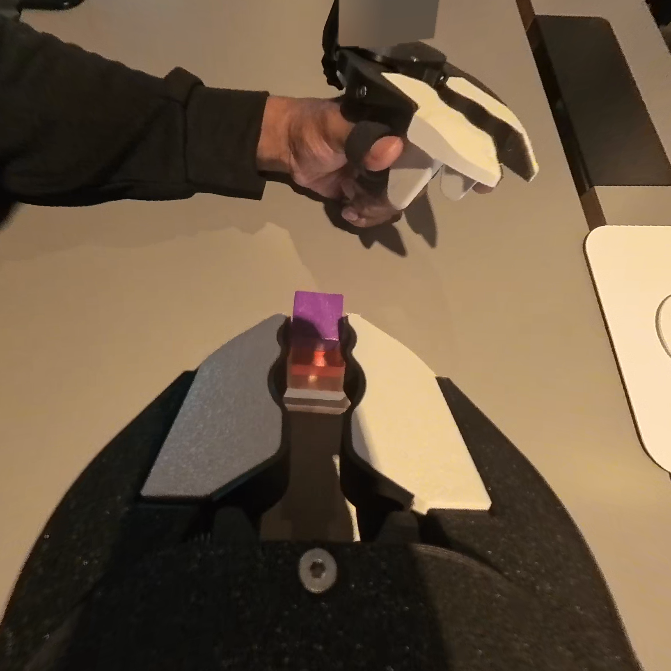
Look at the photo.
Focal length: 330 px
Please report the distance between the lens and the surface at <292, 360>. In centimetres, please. Maybe 14.0 cm.
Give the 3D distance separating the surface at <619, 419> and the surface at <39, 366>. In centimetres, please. Around 46.9 cm, point to point.
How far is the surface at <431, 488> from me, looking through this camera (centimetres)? 6.5 cm.
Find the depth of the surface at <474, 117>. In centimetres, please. Roughly 20.7 cm.
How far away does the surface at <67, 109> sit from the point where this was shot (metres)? Estimated at 0.236 m.
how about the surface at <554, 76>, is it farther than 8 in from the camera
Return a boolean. True
